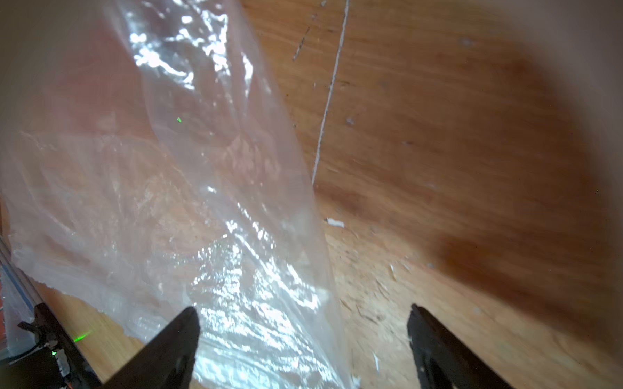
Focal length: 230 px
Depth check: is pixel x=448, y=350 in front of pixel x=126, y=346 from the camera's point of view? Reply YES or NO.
YES
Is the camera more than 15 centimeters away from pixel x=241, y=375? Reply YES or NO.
YES
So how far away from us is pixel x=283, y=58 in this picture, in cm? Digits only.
13.4
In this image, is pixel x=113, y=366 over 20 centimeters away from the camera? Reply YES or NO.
YES
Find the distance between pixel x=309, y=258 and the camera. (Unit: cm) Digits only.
14.6
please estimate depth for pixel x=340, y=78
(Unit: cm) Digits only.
12.1
